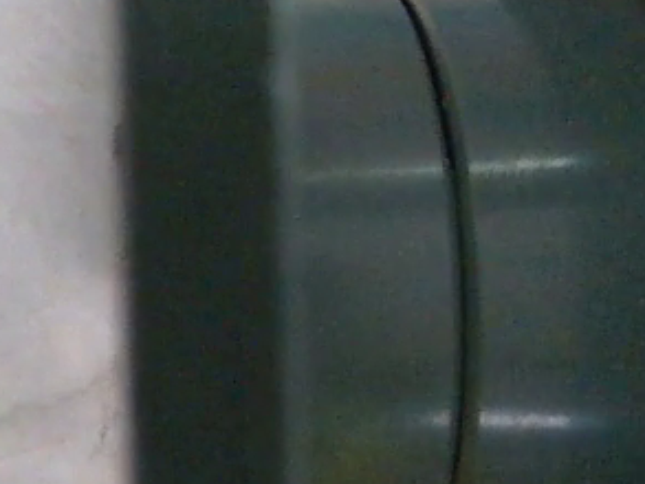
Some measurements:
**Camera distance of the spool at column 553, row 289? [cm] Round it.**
About 9 centimeters.

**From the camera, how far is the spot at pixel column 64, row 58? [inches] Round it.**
15 inches.

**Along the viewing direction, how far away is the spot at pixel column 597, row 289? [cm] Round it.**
It's roughly 9 centimeters from the lens.

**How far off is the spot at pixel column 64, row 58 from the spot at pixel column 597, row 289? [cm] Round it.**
It comes to 33 centimeters.

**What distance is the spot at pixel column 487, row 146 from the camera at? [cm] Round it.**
Looks like 9 centimeters.

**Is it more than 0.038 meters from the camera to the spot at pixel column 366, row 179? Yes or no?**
yes

